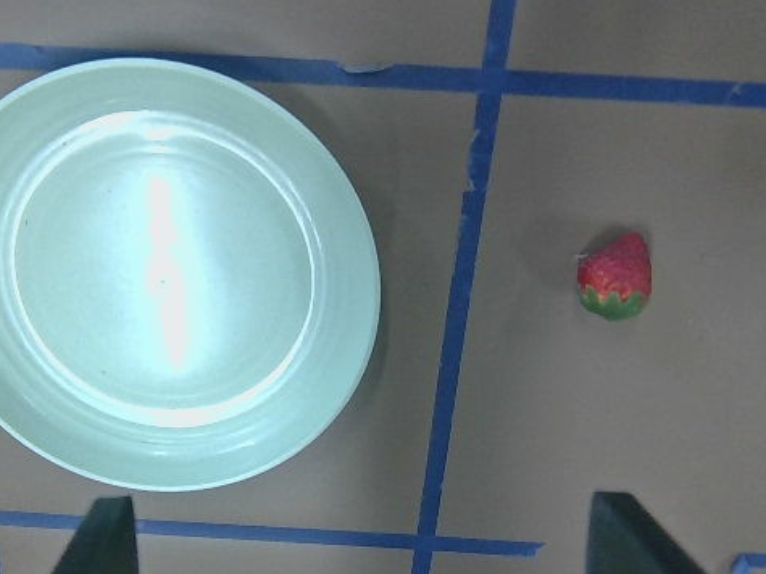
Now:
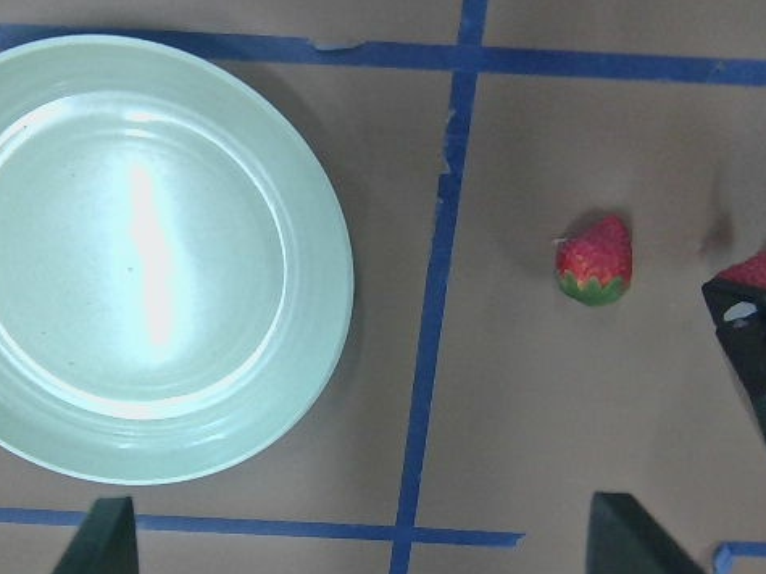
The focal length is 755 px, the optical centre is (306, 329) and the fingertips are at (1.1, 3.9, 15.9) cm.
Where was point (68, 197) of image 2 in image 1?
[104, 212]
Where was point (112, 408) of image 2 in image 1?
[142, 416]
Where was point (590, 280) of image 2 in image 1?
[610, 295]
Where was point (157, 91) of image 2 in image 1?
[192, 111]
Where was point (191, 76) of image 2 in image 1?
[225, 97]
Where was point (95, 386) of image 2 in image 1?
[127, 394]
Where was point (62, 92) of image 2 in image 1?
[101, 112]
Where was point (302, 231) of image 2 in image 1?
[329, 245]
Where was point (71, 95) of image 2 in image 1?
[110, 115]
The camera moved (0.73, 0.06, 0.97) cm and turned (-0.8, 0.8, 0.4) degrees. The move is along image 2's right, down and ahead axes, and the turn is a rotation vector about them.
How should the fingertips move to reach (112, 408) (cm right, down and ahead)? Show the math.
Match in image 1: (142, 416)
Lens distortion: small
Without the rotation = (142, 416) rotated by (0.8, -0.8, -0.4) degrees = (132, 407)
Disparity in x = 132 - 112 = 20 px
Pixels from centre = 132 - 306 = -174 px
Depth = (focal length · move right - pixels from centre · move ahead) / disparity = (755 · 0.73 - (-174) · 0.97) / 20 = (551.15 - (-168.78)) / 20 = 719.93 / 20 = 36.0 cm
Right of the camera = (x - centre x) · depth / focal length = (112 - 306) · 36.0 / 755 = -9.3 cm
Down from the camera = (y - centre y) · depth / focal length = (408 - 329) · 36.0 / 755 = 3.8 cm
From the fingertips = (right, down, depth) - fingertips = (-9.3, 3.8, 36.0) - (1.1, 3.9, 15.9) = (-10.4, -0.1, 20.1) cm
Between the fingers? no
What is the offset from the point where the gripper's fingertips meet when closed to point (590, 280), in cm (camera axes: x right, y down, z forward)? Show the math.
Match in image 1: (610, 295)
Lens distortion: small
Without the rotation = (610, 295) rotated by (0.8, -0.8, -0.4) degrees = (598, 283)
Disparity in x = 598 - 590 = 8 px, too small to triangulate
Estimated depth ≈ 30.6 cm
Right of the camera = (x - centre x) · depth / focal length = (590 - 306) · 30.6 / 755 = 11.5 cm
Down from the camera = (y - centre y) · depth / focal length = (280 - 329) · 30.6 / 755 = -2.0 cm
From the fingertips = (right, down, depth) - fingertips = (11.5, -2.0, 30.6) - (1.1, 3.9, 15.9) = (10.4, -5.9, 14.7) cm
Between the fingers? no
